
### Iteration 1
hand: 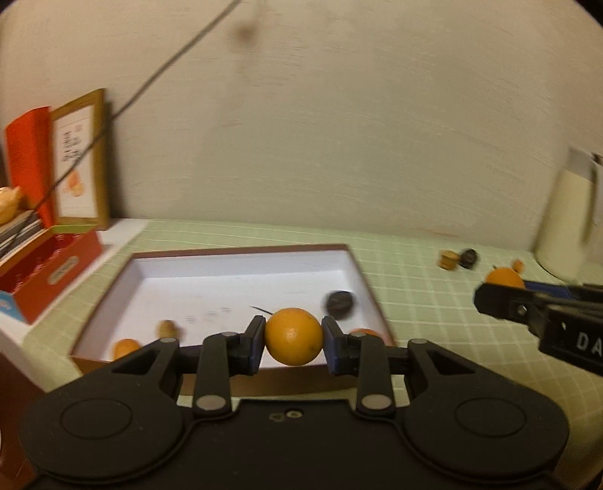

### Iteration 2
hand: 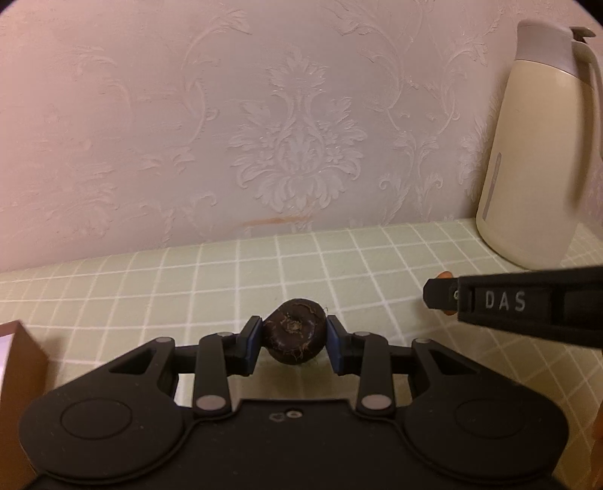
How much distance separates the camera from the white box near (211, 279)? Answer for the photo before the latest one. Roughly 39.9cm from the viewpoint.
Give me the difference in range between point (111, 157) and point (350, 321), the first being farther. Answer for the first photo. By about 24.0cm.
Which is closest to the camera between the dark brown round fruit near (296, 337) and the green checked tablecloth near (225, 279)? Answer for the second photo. That's the dark brown round fruit.
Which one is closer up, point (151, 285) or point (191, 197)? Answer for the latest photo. point (151, 285)
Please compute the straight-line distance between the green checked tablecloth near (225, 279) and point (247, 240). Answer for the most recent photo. About 5.9cm, straight-line.
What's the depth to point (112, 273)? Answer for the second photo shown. About 23.9cm.
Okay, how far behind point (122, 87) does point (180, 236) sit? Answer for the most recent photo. Point (180, 236) is 10.1cm farther back.
